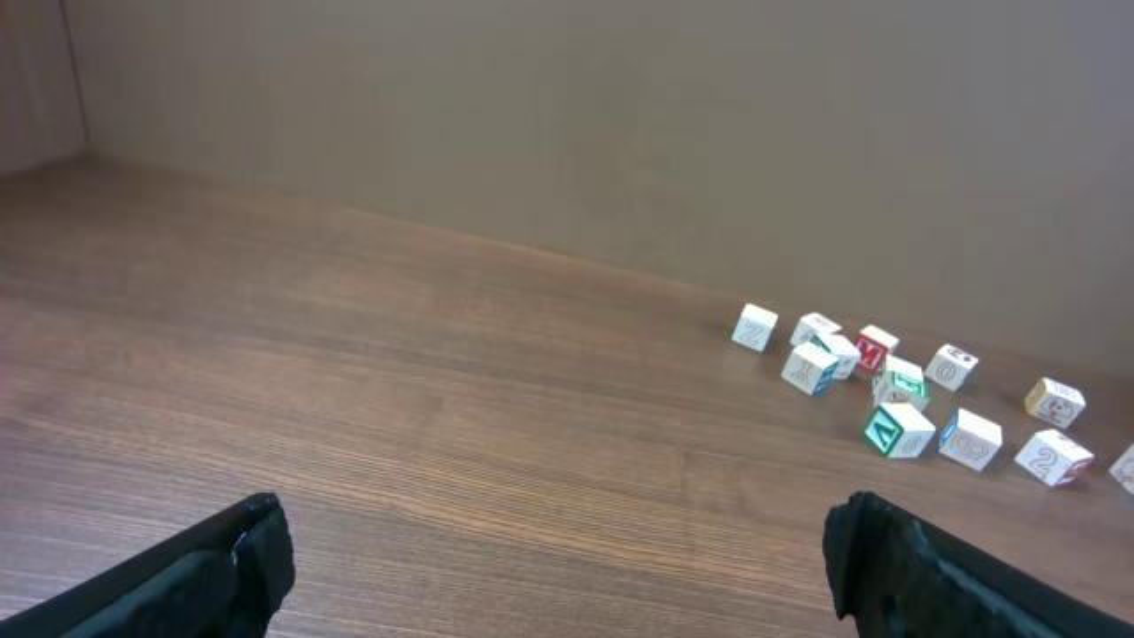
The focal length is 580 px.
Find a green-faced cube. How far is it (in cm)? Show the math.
Position in the image: (899, 431)
Edges: (876, 408), (921, 453)
Apparent size = sqrt((921 - 876)^2 + (453 - 408)^2) = 64 px
Physical size ≈ 4.5 cm
Depth = focal length * physical size / apparent size = 580 * 4.5 / 64 = 40.8 cm
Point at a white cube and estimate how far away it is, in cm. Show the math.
Position in the image: (1053, 458)
Edges: (1040, 477), (1067, 440)
Apparent size = sqrt((1067 - 1040)^2 + (477 - 440)^2) = 46 px
Physical size ≈ 3.5 cm
Depth = focal length * physical size / apparent size = 580 * 3.5 / 46 = 44.1 cm
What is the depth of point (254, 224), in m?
0.55
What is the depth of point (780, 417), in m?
0.44
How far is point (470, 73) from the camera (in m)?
0.56
